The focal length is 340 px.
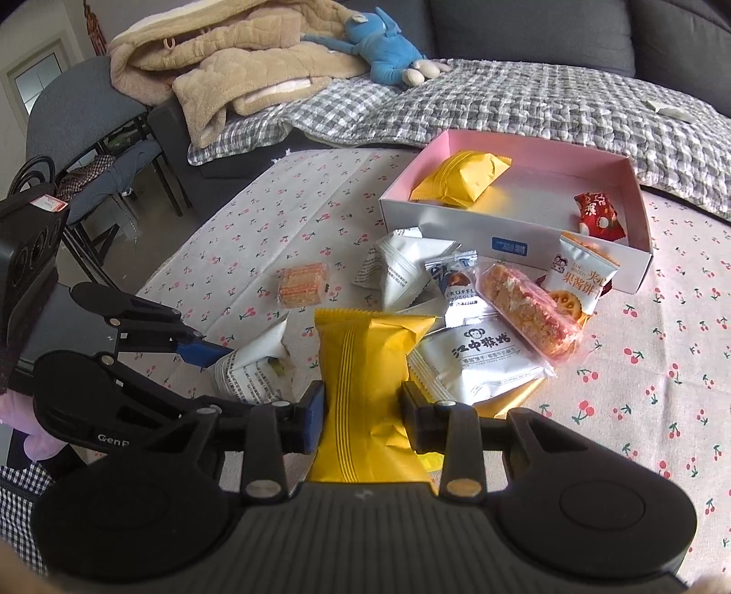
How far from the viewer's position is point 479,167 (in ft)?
1.08

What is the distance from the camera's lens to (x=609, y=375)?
0.19m

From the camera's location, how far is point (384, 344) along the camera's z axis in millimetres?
140

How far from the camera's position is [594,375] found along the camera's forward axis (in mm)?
196

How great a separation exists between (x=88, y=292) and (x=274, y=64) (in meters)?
0.77

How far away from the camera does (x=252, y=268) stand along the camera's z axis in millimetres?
380

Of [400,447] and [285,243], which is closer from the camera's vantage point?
[400,447]

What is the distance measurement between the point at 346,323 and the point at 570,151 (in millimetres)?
379

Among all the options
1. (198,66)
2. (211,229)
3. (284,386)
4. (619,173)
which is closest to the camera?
(284,386)

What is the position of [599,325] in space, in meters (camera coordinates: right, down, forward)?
(0.186, 0.012, 0.219)

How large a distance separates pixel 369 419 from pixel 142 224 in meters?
2.01

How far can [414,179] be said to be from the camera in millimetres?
362

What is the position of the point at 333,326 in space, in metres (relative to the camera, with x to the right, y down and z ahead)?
(-0.013, 0.007, 0.151)

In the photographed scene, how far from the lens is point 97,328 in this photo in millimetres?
152

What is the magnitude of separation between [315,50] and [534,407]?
96.9cm

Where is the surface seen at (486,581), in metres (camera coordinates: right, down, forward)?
(0.017, 0.037, 0.033)

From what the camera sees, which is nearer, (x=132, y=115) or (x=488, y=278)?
(x=488, y=278)

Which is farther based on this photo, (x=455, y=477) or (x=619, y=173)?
(x=619, y=173)

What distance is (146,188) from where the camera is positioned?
6.551 feet

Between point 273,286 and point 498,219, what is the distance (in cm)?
23.0

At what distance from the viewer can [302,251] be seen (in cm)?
37.9

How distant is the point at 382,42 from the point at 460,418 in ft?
2.88

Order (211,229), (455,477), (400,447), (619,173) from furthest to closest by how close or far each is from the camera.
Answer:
(211,229)
(619,173)
(400,447)
(455,477)
